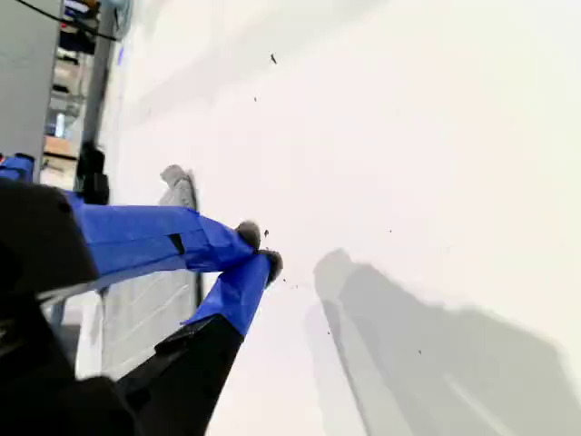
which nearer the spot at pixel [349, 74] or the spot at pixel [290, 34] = spot at pixel [349, 74]
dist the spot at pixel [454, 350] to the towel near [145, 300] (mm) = 294
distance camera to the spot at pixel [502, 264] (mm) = 100
